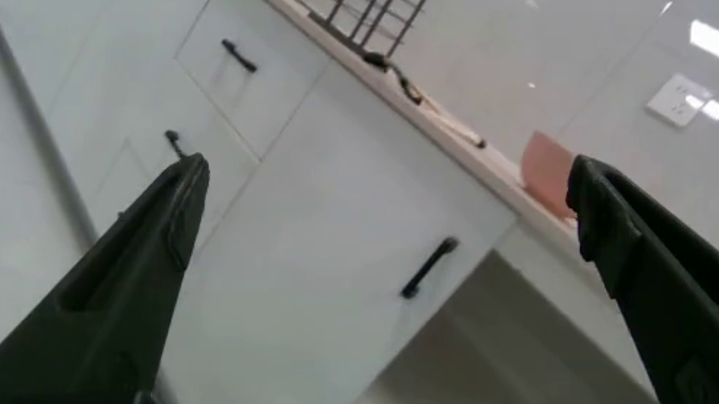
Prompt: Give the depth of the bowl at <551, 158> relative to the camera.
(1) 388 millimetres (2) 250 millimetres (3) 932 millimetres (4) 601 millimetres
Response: 4

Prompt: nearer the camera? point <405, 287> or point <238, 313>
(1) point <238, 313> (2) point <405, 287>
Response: 2

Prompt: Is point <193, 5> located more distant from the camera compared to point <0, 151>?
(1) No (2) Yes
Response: 1

